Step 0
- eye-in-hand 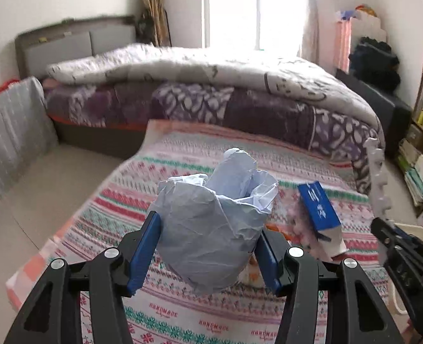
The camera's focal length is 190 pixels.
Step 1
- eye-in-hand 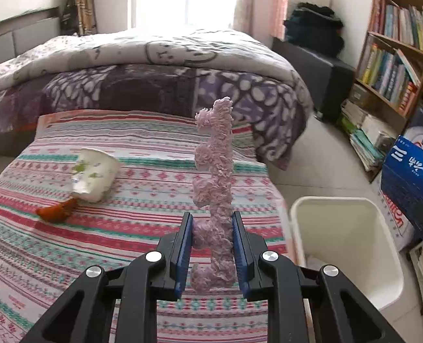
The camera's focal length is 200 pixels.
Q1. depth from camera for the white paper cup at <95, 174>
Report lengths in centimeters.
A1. Approximately 26.7 cm.

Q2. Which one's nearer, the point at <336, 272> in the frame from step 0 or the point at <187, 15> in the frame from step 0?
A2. The point at <336, 272> in the frame from step 0.

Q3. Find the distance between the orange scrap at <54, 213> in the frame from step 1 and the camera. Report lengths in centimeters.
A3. Approximately 22.8 cm.

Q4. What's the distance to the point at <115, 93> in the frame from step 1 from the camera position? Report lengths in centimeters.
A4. Approximately 45.4 cm.

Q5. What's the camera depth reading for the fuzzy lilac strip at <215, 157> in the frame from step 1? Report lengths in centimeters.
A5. Approximately 13.8 cm.

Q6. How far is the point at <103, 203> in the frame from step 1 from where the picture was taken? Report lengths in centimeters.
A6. Approximately 27.3 cm.

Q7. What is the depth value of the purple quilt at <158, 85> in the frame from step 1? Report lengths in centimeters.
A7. Approximately 45.2 cm.

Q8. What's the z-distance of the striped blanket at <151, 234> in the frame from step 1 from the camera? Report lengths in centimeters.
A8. Approximately 24.8 cm.

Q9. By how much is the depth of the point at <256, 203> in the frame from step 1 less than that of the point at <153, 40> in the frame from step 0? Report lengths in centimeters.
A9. 163.7 cm.

